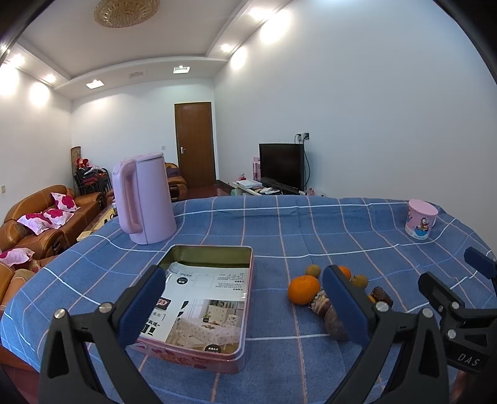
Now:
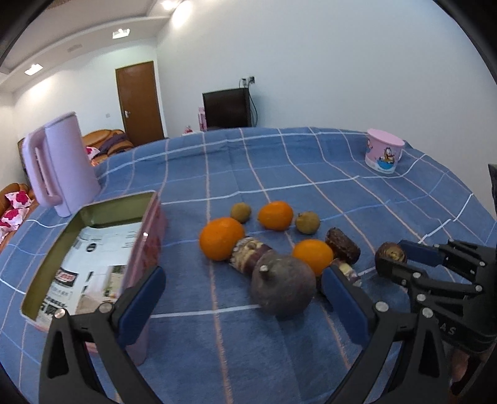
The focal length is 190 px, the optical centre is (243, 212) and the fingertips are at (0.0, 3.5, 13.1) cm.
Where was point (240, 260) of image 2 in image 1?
[318, 305]
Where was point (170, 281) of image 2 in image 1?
[263, 316]
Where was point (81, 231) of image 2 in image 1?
[170, 265]
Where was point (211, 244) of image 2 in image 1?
[299, 293]
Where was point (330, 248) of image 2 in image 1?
[374, 299]
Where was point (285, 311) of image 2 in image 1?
[344, 337]
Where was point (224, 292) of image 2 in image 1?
[303, 325]
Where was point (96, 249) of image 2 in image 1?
[187, 283]
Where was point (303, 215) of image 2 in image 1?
[357, 277]
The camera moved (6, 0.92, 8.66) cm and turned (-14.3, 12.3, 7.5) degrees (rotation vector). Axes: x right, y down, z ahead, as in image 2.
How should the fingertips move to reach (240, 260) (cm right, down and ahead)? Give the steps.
In image 1: (318, 305)
Lens distortion: too large to triangulate
Depth ≈ 15.8 cm
Right of the camera = (x − centre x) × depth ÷ focal length = (240 − 243) × 15.8 ÷ 190 = -0.2 cm
Down from the camera = (y − centre y) × depth ÷ focal length = (260 − 212) × 15.8 ÷ 190 = 4.0 cm
Offset = (right, down, depth) − fingertips = (-0.2, 4.0, 15.8) − (0.0, 3.5, 13.1) = (-0.2, 0.5, 2.7) cm
Is that point where the fingertips would close? no
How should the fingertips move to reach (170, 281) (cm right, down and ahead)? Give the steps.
In image 1: (263, 316)
Lens distortion: too large to triangulate
Depth ≈ 16.7 cm
Right of the camera ≈ -7.0 cm
Down from the camera ≈ 6.7 cm
Offset = (right, down, depth) − fingertips = (-7.0, 6.7, 16.7) − (0.0, 3.5, 13.1) = (-7.0, 3.2, 3.6) cm
Is that point where the fingertips would close? no
